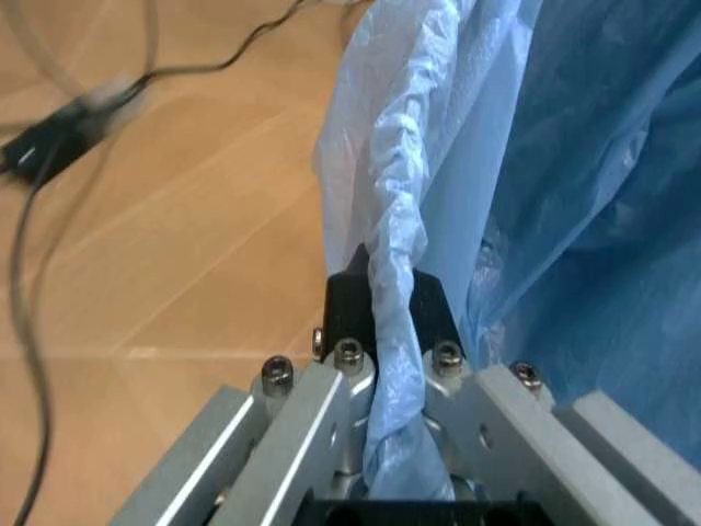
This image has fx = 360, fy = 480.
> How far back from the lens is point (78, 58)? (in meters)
0.636 m
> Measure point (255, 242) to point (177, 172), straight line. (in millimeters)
161 mm
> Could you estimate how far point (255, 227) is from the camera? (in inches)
20.5 in
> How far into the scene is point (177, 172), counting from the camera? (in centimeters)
54.5 cm
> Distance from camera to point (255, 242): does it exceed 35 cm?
Yes
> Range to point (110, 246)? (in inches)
18.4 in
